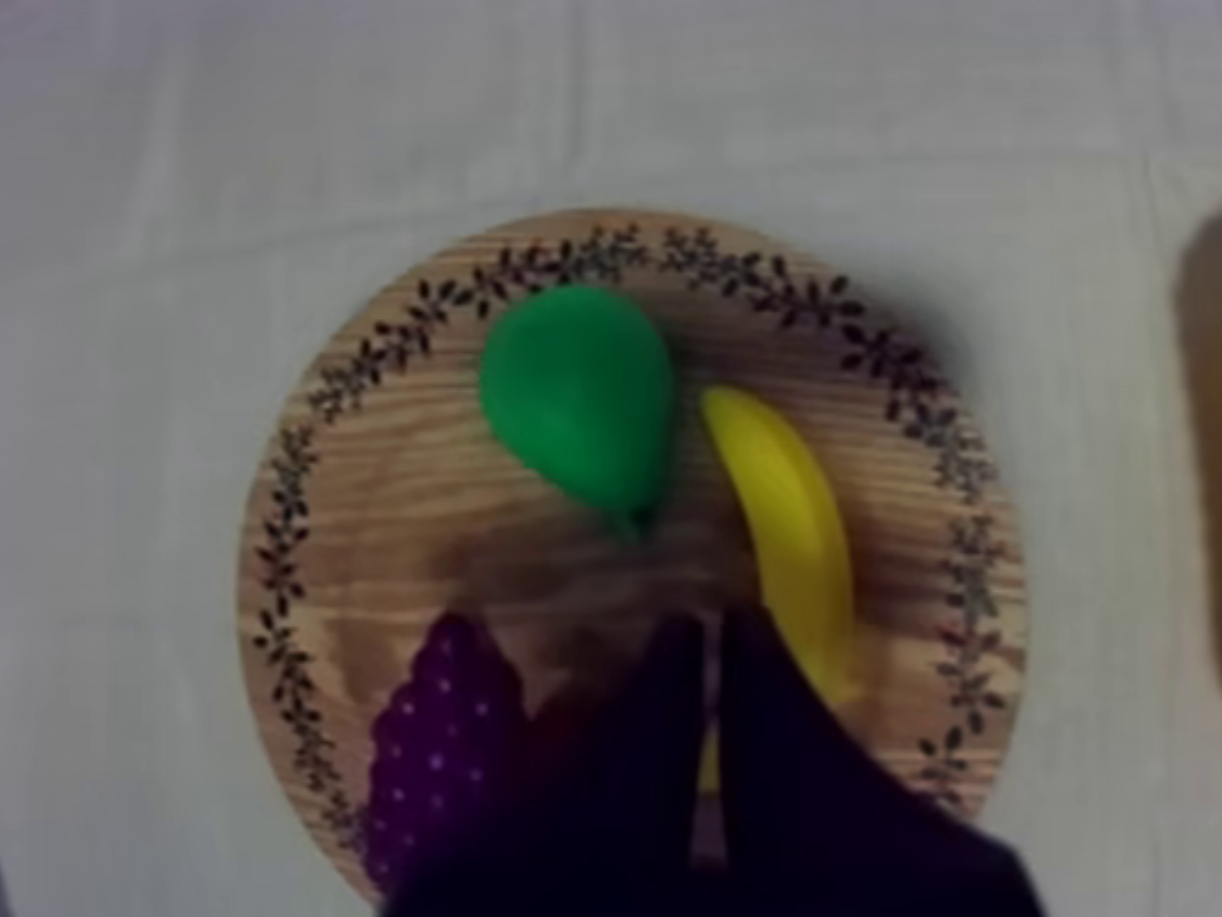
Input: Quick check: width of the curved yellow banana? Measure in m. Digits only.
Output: 0.029
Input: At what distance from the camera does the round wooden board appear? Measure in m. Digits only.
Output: 0.344
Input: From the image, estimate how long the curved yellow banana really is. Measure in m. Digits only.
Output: 0.103
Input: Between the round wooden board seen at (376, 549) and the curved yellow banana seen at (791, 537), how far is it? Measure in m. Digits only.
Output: 0.162
